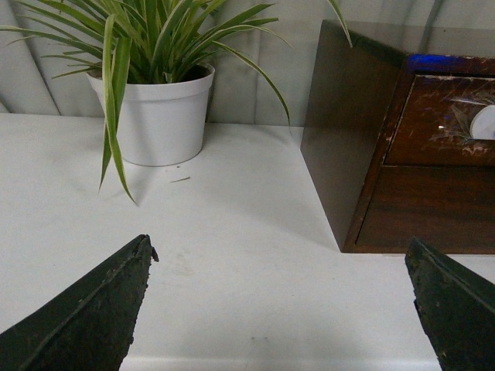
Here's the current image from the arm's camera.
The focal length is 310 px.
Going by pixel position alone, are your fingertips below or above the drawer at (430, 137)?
In the picture, the fingertips are below the drawer at (430, 137).
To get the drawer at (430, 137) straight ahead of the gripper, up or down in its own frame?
Go down.
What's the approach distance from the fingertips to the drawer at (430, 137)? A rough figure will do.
I'd say 7 inches.
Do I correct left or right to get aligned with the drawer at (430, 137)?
Right, that's it.
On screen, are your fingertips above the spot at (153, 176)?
No.
